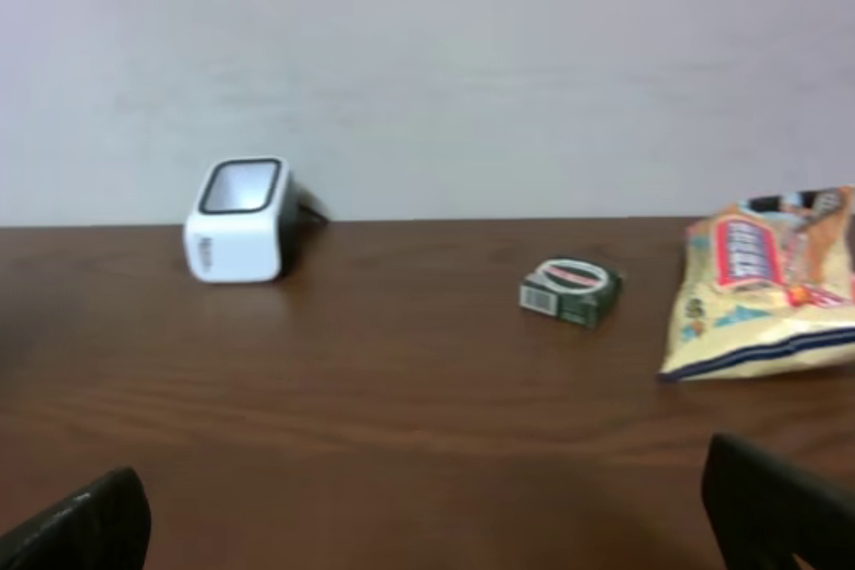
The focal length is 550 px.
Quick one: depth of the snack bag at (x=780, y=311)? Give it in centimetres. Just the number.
34
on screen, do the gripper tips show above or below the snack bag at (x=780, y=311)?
below
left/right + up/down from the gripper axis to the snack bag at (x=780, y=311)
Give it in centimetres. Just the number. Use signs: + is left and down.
(-23, 8)
